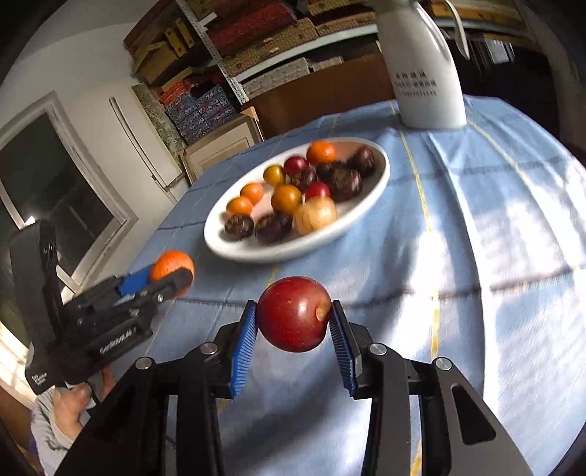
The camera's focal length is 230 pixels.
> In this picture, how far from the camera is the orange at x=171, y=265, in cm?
Looks like 17.5 cm.
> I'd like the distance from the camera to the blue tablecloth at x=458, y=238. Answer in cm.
Close to 15.8 cm.
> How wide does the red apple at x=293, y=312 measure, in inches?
Maybe 1.5 in.
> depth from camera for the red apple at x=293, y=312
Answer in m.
About 0.103 m from the camera.
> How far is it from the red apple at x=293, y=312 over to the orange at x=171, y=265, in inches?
Estimated: 5.1 in.
